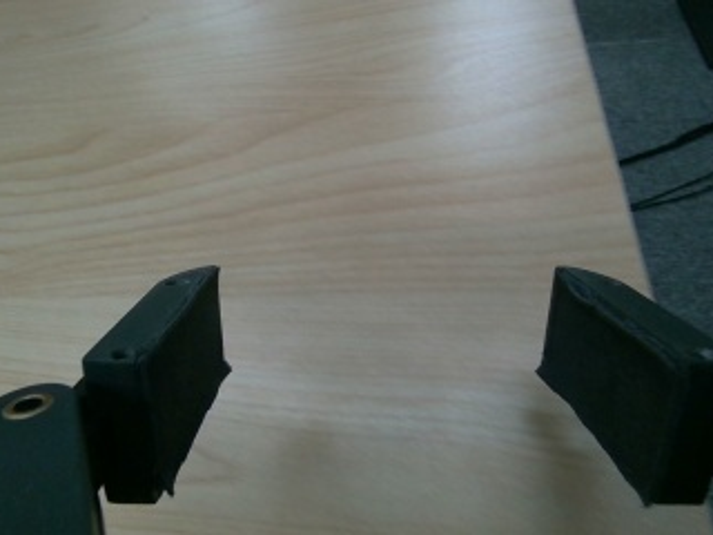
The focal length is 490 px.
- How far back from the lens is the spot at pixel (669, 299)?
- 87.2 cm.
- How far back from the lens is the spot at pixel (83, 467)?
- 5.4 cm.
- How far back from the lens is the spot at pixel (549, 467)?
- 10.8 cm.
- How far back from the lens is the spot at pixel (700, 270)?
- 88.8 cm.
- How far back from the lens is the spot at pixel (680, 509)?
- 8.9 cm.
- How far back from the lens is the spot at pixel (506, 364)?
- 12.2 cm.
